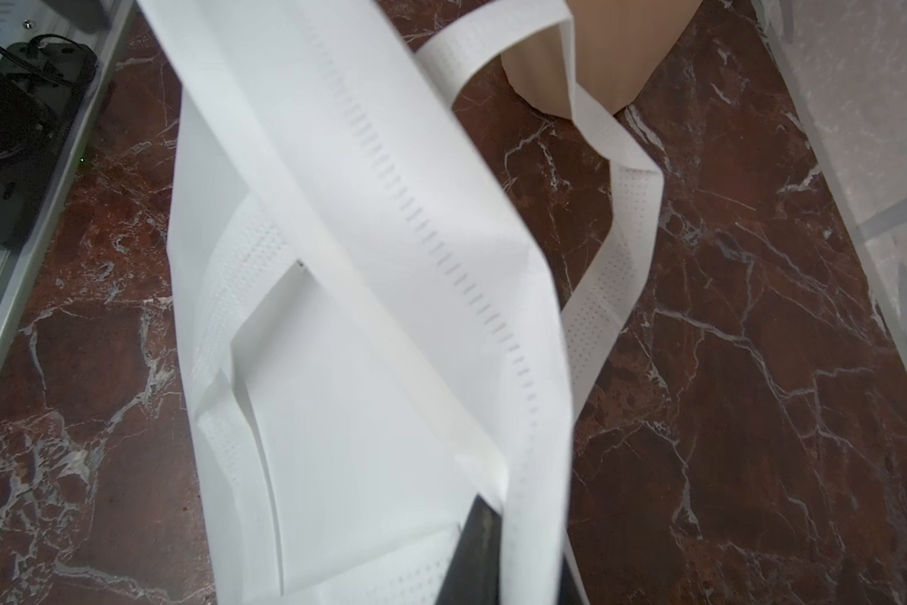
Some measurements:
Query: Looking at the image, how far left or right of the fingertips is the flowerpot?
Result: Roughly 87 mm to the right for the flowerpot.
Query: Is the flowerpot still farther away than 200 mm along the line the tool tip is pointing? True or false?
Result: True
Query: In the gripper frame, how far must I translate up or down so I'm aligned with the flowerpot?
Result: That's 127 mm up, gripper frame.
